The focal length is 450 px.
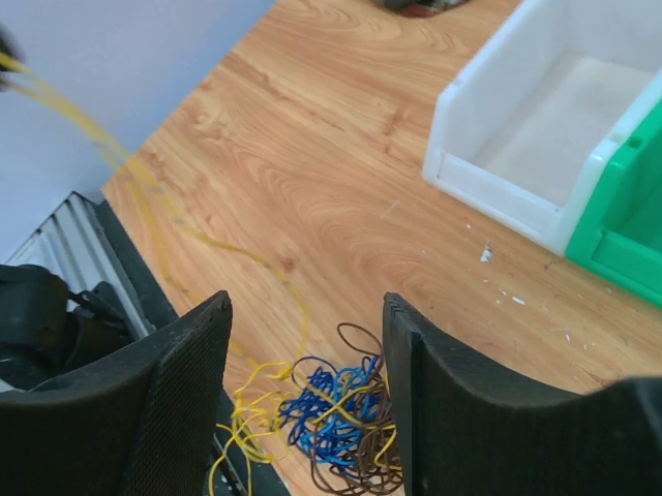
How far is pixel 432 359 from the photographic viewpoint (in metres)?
0.089

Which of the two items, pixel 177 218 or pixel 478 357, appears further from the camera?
pixel 177 218

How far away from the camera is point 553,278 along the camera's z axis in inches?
12.02

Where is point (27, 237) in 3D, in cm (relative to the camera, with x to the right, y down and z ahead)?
(-44.5, -1.6, 64.1)

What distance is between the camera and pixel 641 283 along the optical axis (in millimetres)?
249

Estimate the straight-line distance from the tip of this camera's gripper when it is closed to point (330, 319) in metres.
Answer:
0.222

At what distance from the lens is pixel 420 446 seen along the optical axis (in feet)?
0.308

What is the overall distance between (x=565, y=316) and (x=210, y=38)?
0.592 m

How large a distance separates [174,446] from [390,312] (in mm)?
69

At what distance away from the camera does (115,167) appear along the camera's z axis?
0.664m

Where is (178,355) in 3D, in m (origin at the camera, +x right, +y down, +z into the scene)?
(-0.033, 0.023, 0.095)

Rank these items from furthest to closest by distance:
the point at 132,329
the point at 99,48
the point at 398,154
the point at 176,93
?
the point at 176,93 → the point at 99,48 → the point at 132,329 → the point at 398,154

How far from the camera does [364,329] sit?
35.0cm

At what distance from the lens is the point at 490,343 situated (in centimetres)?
30.5

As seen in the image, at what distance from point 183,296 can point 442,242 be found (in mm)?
265

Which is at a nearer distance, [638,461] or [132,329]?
[638,461]

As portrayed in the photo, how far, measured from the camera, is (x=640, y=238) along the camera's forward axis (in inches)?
11.37

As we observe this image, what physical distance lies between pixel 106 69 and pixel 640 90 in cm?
60.0

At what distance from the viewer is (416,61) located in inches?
17.83

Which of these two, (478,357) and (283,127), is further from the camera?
(283,127)

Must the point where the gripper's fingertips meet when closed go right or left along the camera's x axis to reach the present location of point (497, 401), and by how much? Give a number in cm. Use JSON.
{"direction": "right", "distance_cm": 2.9}

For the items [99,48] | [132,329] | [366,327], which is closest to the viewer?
[366,327]

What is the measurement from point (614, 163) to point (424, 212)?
153 mm

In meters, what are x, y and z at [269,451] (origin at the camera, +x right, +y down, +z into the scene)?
(-0.047, 0.156, 0.341)

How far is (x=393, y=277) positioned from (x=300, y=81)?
0.288 metres

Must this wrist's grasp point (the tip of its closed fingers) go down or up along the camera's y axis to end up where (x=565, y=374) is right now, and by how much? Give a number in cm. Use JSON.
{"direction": "down", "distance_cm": 6.0}

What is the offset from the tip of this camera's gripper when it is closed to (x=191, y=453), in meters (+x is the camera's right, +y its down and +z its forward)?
(-0.025, 0.030, -0.044)
